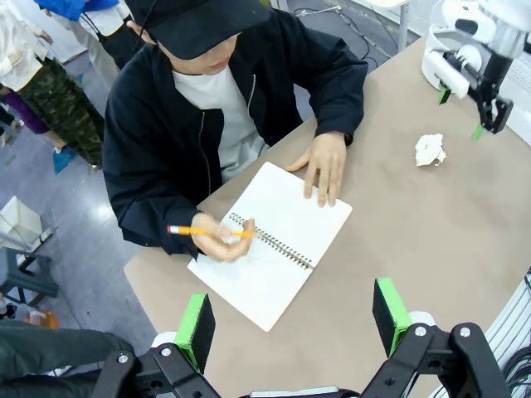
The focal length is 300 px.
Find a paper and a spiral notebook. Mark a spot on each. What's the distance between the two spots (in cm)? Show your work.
Paper: pixel (428, 148), depth ≈ 57.2 cm
Spiral notebook: pixel (260, 283), depth ≈ 54.6 cm
Difference in the image plane ≈ 44.6 cm
Depth difference = 57.2 − 54.6 = 2.6 cm
Straight-line distance = √(difference in the image plane² + depth difference²) = √(44.6² + 2.6²) = 44.7 cm
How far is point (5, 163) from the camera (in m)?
2.343
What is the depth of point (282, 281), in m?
0.540
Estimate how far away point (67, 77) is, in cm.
138.4
